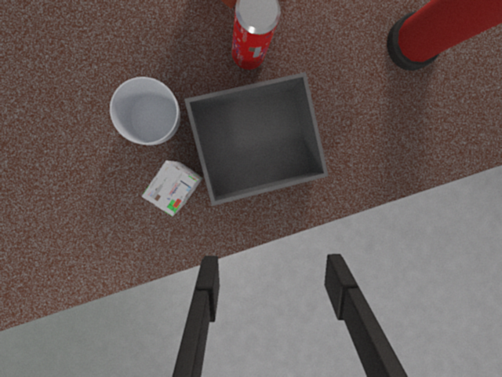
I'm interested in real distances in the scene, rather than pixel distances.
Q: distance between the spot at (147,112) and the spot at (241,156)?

about 16 centimeters

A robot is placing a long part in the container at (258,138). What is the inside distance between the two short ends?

about 16 centimeters

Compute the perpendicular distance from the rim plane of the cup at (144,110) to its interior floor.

about 6 centimeters

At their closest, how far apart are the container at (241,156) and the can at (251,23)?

about 4 centimeters

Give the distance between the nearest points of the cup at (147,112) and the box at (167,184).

about 3 centimeters

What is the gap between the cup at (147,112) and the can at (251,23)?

about 11 centimeters

